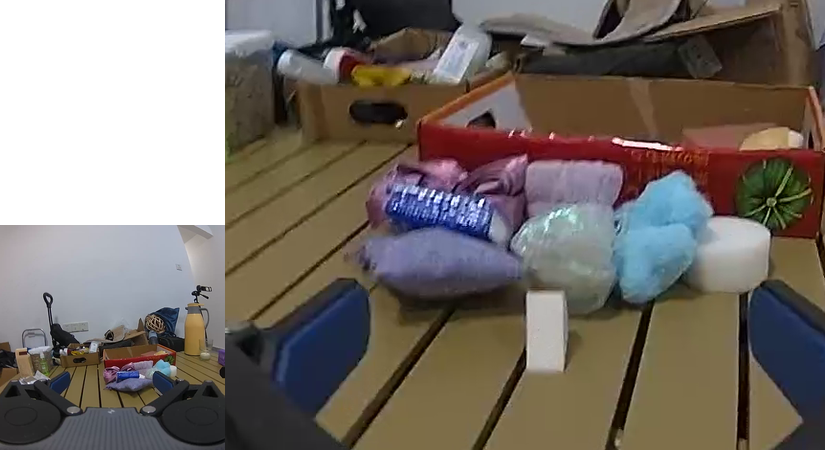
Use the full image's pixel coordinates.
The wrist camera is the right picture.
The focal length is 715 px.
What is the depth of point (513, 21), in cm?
94.9
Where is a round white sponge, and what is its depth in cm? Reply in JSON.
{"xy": [729, 252], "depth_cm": 43.1}
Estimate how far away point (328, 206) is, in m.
0.59
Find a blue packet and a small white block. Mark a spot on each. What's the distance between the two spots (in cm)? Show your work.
Blue packet: pixel (438, 209), depth ~ 44.8 cm
Small white block: pixel (546, 331), depth ~ 36.7 cm
Gap across the image ~ 9.0 cm
Depth gap = 44.8 - 36.7 = 8.1 cm
Distance = sqrt(gap across the image**2 + depth gap**2) = sqrt(9.0**2 + 8.1**2) = 12.1 cm
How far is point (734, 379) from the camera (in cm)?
34.3
